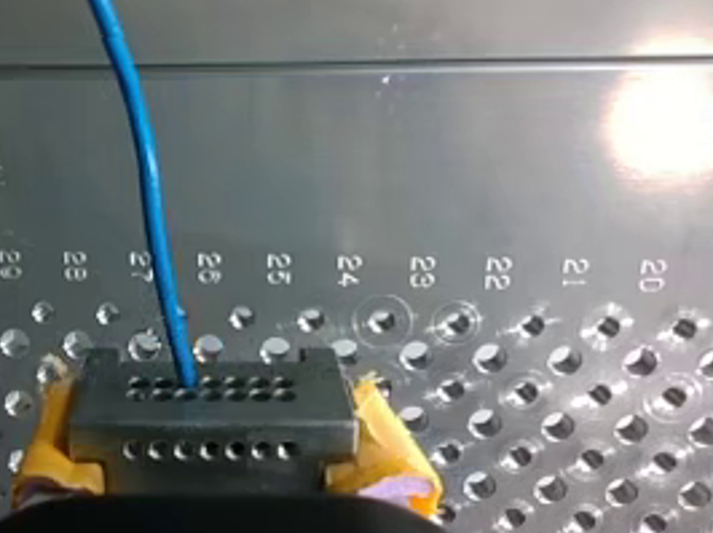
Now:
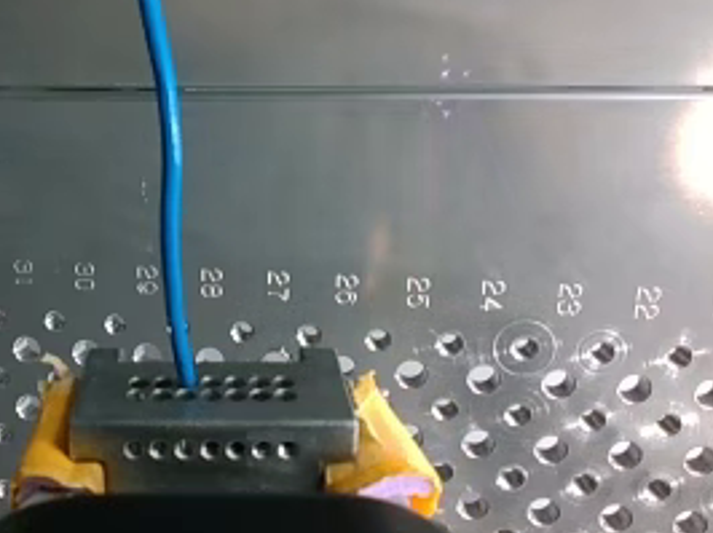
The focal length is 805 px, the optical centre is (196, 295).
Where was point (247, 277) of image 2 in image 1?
[111, 259]
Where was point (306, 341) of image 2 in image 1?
hidden
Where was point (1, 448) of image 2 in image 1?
out of view
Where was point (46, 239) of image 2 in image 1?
out of view
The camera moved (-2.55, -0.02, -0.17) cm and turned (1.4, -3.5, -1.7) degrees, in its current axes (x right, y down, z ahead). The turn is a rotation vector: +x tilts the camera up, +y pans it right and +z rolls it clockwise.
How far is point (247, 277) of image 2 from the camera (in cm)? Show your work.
In image 1: (111, 259)
Lens distortion: small
Corrected for the turn = (111, 259) rotated by (-1.4, 3.5, 1.7) degrees = (161, 277)
Shift in x = 161 - 247 = -86 px
Pixels from centre = 161 - 196 = -35 px
Depth = (focal length * move right - pixels from centre * move ahead) / shift = (805 * (-2.55) - (-35) * (-0.17)) / (-86) = (-2052.75 - 5.95) / (-86) = -2058.7 / (-86) = 23.9 cm
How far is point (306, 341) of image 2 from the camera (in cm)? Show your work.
In image 1: hidden, so can't triangulate
Depth ~ 24.3 cm
